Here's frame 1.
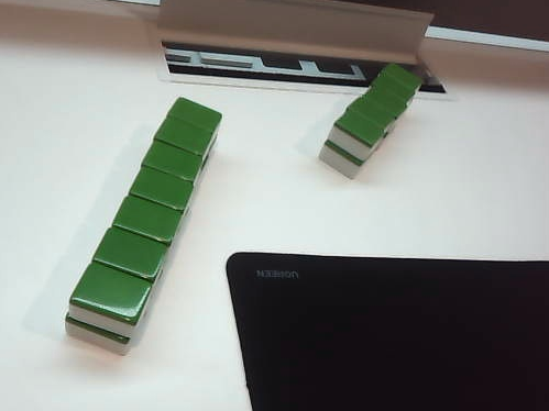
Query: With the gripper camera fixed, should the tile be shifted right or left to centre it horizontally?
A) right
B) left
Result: A) right
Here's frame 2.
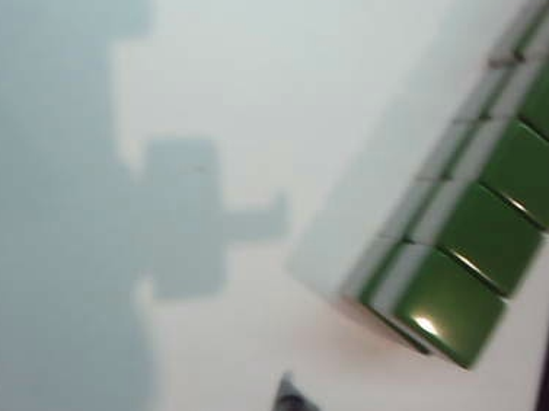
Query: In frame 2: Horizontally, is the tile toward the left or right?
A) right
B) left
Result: A) right
